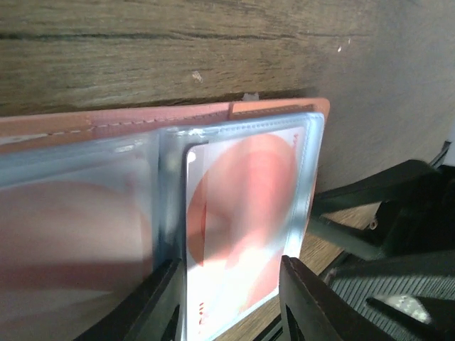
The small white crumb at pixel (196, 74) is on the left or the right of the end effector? Left.
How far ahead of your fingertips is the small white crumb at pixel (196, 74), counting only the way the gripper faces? 1.3 centimetres.
